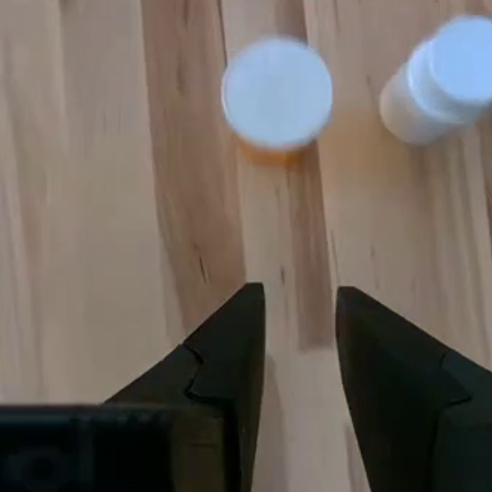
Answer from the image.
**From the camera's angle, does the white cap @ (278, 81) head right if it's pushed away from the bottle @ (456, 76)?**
no

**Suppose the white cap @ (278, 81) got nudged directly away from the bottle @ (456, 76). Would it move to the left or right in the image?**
left

